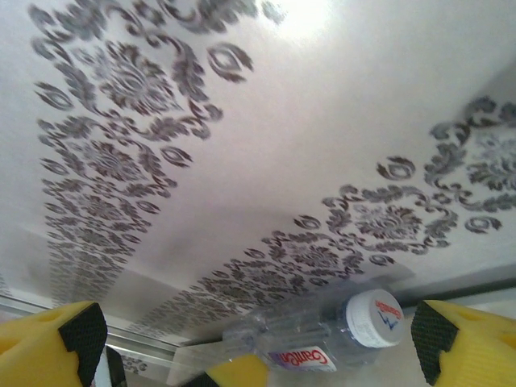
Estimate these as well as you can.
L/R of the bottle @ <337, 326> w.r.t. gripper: right
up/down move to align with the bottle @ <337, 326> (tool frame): 84 millimetres down
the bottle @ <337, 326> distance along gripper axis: 71 millimetres
